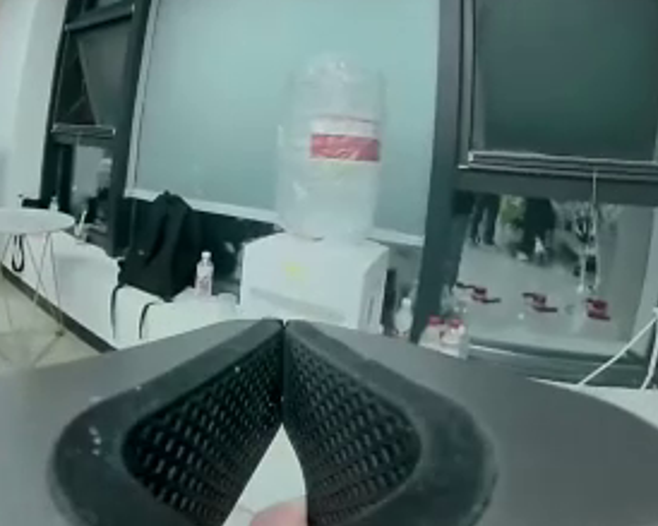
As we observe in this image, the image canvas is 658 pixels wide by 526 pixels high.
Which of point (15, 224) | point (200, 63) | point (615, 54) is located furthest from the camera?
point (200, 63)

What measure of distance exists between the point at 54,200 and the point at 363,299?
2413 mm

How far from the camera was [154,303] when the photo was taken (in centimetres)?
149.6

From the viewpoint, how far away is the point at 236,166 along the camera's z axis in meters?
1.594

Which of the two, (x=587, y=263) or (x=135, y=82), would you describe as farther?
(x=135, y=82)

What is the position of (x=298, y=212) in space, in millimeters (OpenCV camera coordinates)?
(-68, -114, 839)

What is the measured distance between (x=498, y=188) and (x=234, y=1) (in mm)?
1464

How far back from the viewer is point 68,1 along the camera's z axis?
180.0 centimetres

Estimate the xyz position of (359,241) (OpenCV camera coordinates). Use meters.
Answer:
(0.075, -0.052, 0.922)

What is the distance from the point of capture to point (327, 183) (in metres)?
0.804

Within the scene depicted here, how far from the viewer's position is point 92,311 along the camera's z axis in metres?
1.638

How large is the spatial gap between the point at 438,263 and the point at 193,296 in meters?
1.056

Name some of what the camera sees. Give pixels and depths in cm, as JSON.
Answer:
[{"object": "dispenser", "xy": [313, 275], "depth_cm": 82.4}]

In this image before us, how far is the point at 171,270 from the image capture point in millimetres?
1544

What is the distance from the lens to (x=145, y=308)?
1479mm

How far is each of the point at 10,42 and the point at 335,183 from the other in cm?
293.2

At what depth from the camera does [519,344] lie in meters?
1.363

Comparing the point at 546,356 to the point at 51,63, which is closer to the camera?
the point at 546,356
